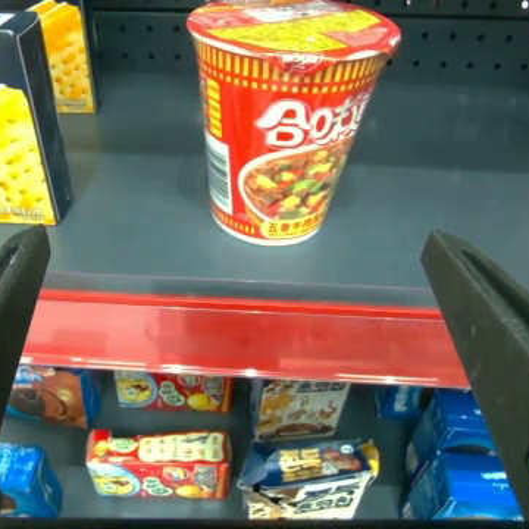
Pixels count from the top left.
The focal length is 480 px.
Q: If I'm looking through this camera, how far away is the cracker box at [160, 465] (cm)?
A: 49.9 centimeters
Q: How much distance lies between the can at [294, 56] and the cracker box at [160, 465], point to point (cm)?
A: 43.4 centimeters
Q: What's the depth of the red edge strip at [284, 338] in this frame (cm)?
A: 23.3 centimeters
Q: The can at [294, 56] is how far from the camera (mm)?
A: 179 millimeters
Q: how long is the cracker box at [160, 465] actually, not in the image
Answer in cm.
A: 15.0 centimeters
